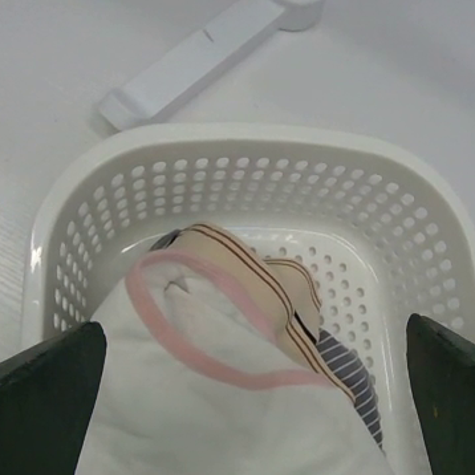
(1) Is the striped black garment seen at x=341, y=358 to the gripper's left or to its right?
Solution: right
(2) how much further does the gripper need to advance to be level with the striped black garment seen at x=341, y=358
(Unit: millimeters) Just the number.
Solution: 78
